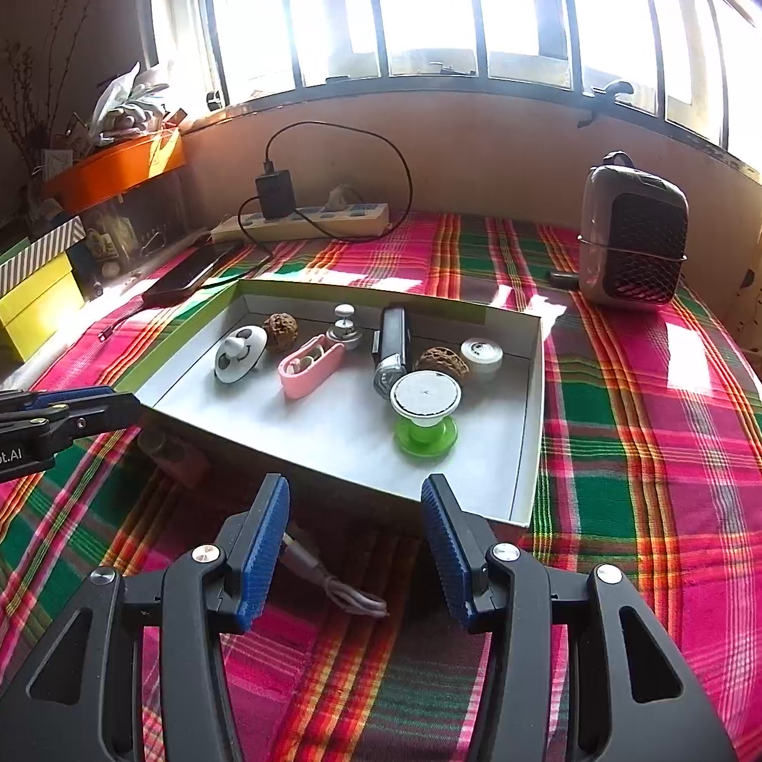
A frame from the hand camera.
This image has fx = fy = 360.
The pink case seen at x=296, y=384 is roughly 2.6 cm across.
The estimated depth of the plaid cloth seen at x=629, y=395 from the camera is 19.3 cm.
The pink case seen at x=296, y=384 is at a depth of 21.7 cm.
